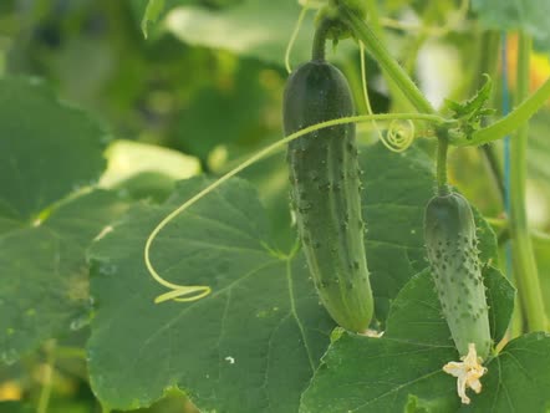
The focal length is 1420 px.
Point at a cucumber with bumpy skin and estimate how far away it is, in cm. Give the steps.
Position in the image: (327, 192)
Opposite edges: (310, 62), (347, 329)
Span in pixels = sqrt((347 - 310)^2 + (329 - 62)^2) = 270 px
Physical span: about 10.7 cm
Depth = focal length * physical span / span in pixels = 1420 * 10.7 / 270 = 56.3 cm
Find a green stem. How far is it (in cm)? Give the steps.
Position in the image: (518, 205)
Opposite edges: (520, 36), (530, 330)
Span in pixels = sqrt((530 - 520)^2 + (330 - 36)^2) = 294 px
Physical span: about 13.1 cm
Depth = focal length * physical span / span in pixels = 1420 * 13.1 / 294 = 63.3 cm
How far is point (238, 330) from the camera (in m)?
0.597
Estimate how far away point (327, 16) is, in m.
0.546
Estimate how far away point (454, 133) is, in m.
0.540
